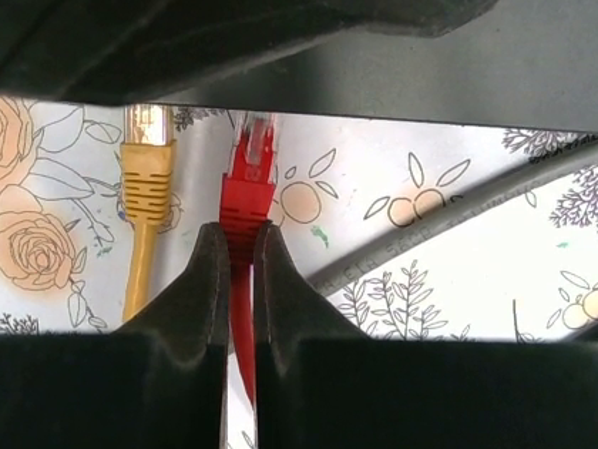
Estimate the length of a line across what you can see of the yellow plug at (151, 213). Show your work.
True span: about 1.1 cm
Edges: (126, 213), (168, 213)
Apparent span = 168 - 126 = 42 px
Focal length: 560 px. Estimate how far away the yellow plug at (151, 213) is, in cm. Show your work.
Depth = focal length * true span / apparent span = 560 * 1.1 / 42 = 14.7 cm
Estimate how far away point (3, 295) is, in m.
0.175
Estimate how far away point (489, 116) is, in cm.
12.5
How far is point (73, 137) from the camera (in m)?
0.160
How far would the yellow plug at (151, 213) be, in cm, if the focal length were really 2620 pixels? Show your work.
Depth = focal length * true span / apparent span = 2620 * 1.1 / 42 = 68.6 cm
